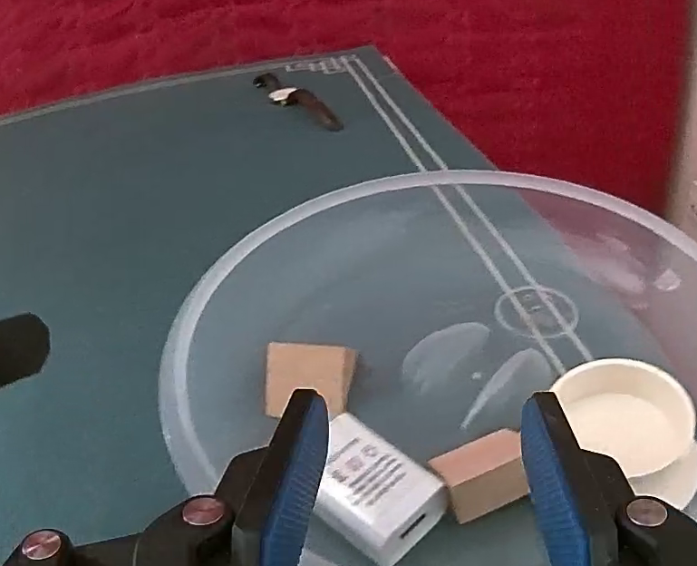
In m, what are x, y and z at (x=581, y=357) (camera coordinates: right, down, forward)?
(0.095, 0.031, 0.214)

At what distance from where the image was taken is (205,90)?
0.570m

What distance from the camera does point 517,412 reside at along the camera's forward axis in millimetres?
196

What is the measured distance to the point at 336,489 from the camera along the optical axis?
0.154 metres

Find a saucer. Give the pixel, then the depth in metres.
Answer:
[628,415], 0.167 metres

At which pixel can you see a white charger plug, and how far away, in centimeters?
[374,487], 15.3 centimeters

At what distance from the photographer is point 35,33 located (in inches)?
23.14

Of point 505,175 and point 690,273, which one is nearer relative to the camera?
point 690,273

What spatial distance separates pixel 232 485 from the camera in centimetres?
8.9

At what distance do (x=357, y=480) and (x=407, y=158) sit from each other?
10.76 inches

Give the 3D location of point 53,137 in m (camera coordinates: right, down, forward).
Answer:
(-0.308, -0.144, 0.507)

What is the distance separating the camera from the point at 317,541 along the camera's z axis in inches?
6.40

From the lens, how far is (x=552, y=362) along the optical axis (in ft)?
0.702

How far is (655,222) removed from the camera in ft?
0.762

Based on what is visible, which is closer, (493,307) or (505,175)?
(493,307)

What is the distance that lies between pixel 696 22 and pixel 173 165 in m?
0.797

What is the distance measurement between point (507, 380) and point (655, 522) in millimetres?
142

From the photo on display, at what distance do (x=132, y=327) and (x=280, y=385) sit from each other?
0.320 feet

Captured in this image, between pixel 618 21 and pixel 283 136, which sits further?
pixel 618 21
